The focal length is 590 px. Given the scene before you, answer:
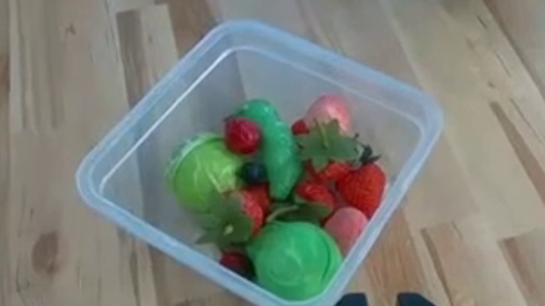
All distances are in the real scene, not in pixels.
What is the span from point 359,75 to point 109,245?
0.659ft

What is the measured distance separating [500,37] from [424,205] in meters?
0.20

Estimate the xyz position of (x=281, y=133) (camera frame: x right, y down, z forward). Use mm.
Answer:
(7, -12, 397)

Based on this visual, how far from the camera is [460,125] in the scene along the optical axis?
1.479ft

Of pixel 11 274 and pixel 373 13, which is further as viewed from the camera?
pixel 373 13

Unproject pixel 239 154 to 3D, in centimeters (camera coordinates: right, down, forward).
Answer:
(-2.0, 0.2, 39.6)

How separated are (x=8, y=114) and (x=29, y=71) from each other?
0.05 metres

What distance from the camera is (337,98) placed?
0.41 metres

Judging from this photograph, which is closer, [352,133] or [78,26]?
[352,133]

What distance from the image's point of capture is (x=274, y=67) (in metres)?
0.43

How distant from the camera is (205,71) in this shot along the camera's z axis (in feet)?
1.38

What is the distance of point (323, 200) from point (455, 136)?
5.17 inches

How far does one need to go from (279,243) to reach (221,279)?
0.04 meters

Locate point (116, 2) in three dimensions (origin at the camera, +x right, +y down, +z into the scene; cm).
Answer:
(-13.7, -13.3, 55.8)

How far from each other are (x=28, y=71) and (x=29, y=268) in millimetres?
186

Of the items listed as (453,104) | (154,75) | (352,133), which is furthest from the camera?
(154,75)

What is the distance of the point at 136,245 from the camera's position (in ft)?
1.30

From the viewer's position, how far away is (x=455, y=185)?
41.6 cm

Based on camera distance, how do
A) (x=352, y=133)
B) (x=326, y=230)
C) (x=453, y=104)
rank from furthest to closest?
(x=453, y=104)
(x=352, y=133)
(x=326, y=230)

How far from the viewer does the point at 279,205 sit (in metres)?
0.39

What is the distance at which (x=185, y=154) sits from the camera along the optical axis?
1.279 ft

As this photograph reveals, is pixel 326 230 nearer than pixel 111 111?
Yes

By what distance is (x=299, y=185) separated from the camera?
387 millimetres
